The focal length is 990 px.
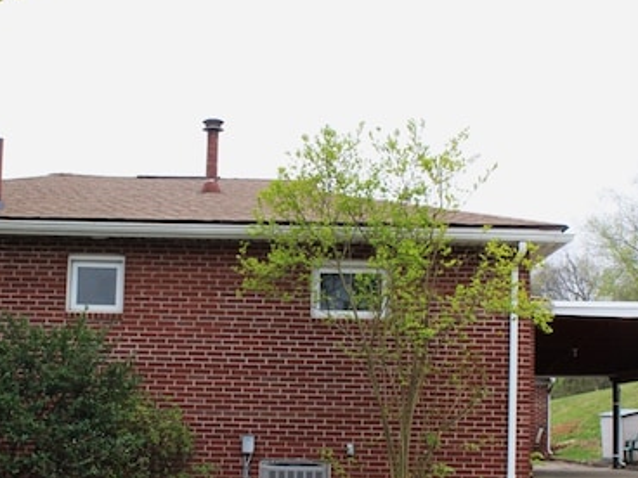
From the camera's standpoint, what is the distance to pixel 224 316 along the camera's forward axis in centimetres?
1065

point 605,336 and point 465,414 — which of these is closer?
point 465,414

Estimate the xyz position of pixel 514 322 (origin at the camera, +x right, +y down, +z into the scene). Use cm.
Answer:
(209, 91, 1070)

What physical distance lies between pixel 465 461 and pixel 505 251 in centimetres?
248

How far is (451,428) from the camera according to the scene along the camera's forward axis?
10.5 metres

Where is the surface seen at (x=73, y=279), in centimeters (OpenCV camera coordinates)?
(-271, 45, 1076)

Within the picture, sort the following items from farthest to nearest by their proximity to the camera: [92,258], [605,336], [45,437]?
[605,336]
[92,258]
[45,437]

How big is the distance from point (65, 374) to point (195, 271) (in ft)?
6.65

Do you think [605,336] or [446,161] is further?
[605,336]

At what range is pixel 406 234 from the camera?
30.9 feet

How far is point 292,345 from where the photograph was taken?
10620 mm

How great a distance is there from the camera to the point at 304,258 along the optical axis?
952cm

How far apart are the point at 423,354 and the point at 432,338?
29 cm

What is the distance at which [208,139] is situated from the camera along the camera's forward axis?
47.6ft

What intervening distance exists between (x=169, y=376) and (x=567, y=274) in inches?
2058

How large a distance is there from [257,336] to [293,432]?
3.60 ft

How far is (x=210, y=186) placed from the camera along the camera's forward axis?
1375 centimetres

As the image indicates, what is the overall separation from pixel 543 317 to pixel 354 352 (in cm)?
209

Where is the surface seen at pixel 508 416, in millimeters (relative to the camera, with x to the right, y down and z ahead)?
(2027, 1902, 10590)

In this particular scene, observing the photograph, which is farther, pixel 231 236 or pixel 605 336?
pixel 605 336

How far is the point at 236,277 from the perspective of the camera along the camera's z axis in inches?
422

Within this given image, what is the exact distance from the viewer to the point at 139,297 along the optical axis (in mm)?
10659

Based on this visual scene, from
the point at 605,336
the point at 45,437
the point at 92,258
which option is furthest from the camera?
the point at 605,336
